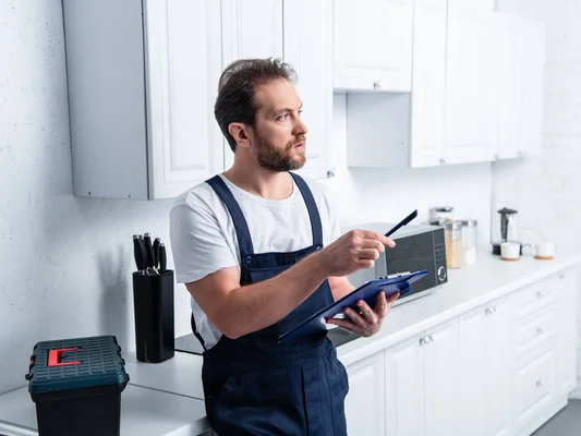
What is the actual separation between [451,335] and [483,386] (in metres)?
0.41

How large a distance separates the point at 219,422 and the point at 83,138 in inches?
36.7

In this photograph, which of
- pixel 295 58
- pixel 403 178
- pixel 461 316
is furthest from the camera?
pixel 403 178

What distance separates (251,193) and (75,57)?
2.35ft

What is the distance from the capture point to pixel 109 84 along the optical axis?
2.16 metres

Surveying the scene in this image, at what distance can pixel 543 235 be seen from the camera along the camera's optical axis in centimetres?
444

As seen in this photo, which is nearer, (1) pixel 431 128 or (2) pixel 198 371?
(2) pixel 198 371

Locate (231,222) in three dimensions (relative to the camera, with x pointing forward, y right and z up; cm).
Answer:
(190, -14, -1)

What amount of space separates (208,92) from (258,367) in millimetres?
826

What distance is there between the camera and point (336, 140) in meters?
3.37

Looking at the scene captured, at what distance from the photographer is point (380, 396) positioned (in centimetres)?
265

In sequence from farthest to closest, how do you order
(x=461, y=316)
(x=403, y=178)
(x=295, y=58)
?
(x=403, y=178) > (x=461, y=316) > (x=295, y=58)

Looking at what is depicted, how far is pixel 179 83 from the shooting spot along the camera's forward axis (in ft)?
7.07

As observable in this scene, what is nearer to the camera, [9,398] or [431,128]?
[9,398]

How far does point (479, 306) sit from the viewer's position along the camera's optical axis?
3239 mm

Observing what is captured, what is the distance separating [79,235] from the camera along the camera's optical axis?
2.33 meters

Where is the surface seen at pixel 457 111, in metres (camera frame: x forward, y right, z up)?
(3.58, 0.77, 0.49)

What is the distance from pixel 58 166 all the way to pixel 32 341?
0.51m

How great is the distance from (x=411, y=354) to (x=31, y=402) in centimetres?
135

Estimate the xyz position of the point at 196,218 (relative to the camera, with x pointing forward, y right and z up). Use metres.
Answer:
(1.84, -0.22, 0.00)

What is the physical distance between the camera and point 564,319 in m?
4.05

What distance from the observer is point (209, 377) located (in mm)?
1952

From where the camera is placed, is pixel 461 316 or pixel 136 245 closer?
pixel 136 245
